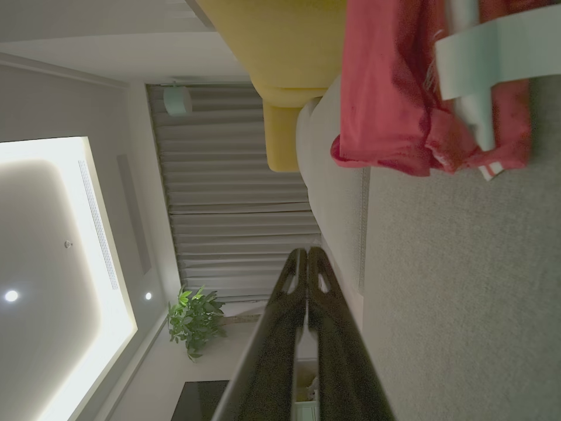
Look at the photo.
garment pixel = (x=392, y=104)
